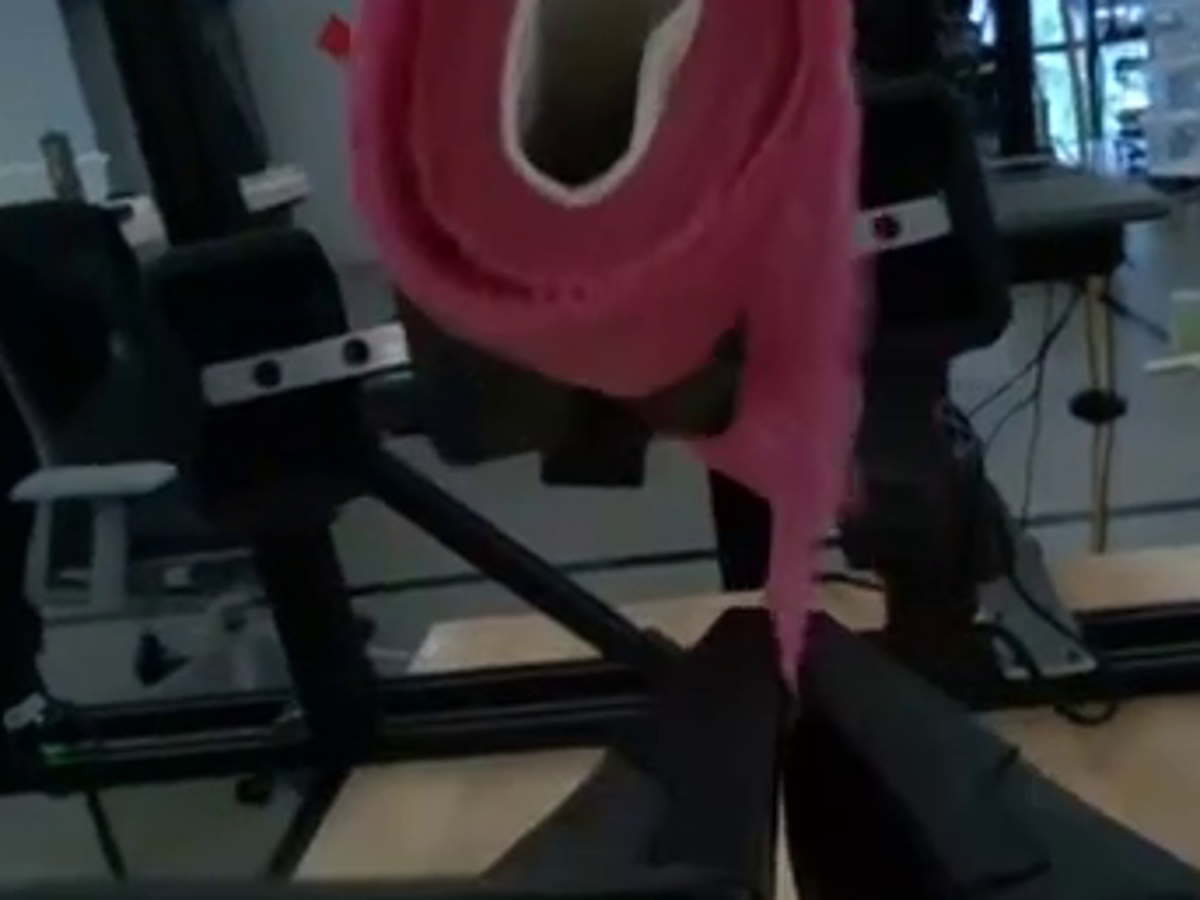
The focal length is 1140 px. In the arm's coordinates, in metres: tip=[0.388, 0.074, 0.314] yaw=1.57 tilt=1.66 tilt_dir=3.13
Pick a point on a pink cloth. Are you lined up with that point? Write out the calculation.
Pink cloth: at (600, 292)
Spot straight below the gripper: (778, 653)
Offset right in the picture ≈ -0.011 m
Offset up in the picture ≈ -0.008 m (as if seen from straight overhead; perspective puts the point's pixel above the landing spot)
Picture right, in the arm's axes = (cos(yaw), sin(yaw)) = (cos(1.57), sin(1.57)) = (0.001, 1.000)
Picture up, in the arm's axes = (-sin(yaw), cos(yaw)) = (-1.000, 0.001)
Move = offset right * picture right + offset up * picture up = -0.011 * (0.001, 1.000) + (-0.008) * (-1.000, 0.001) = (0.008, -0.011) m
Goal = tip + move = (0.388, 0.074) + (0.008, -0.011) = (0.396, 0.063) m
Distance to move = sqrt(0.008^2 + (-0.011)^2) = 0.014 m
Lined up (within 0.02 m)? 0.014 < 0.02, so yes
